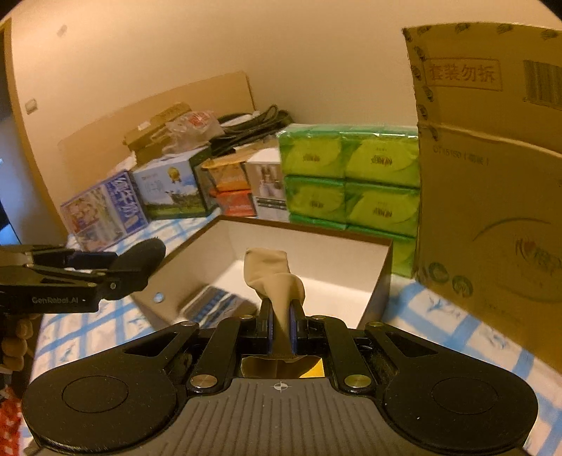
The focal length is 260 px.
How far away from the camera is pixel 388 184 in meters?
0.378

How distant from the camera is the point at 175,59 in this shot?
1311 millimetres

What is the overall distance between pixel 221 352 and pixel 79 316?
67.8cm

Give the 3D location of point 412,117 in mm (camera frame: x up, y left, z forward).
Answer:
(455, -484, 794)

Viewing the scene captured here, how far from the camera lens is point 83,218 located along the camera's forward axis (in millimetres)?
722

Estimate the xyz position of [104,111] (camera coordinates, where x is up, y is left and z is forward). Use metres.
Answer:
(0.812, 1.095, 1.219)

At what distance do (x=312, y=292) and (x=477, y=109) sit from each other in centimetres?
37.9

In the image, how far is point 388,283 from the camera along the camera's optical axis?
36.1 cm

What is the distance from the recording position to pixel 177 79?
1.383 m

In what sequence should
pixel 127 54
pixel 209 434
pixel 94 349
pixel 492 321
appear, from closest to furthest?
pixel 209 434
pixel 492 321
pixel 94 349
pixel 127 54

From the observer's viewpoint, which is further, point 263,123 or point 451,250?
point 263,123

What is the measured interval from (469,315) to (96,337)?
70.9 centimetres

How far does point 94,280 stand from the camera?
0.480 ft

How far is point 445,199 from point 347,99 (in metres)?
0.911

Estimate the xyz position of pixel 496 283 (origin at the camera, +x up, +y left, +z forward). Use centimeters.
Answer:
(-5.6, -28.9, 26.0)

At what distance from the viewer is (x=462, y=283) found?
322 mm

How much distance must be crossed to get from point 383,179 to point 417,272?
17.1cm

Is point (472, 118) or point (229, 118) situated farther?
point (229, 118)

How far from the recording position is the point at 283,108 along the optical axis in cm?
141.7

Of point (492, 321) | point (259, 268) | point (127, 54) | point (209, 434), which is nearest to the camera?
point (209, 434)

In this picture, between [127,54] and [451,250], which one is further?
[127,54]

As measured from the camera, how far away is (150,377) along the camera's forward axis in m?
0.054

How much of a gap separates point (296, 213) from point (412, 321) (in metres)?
0.303
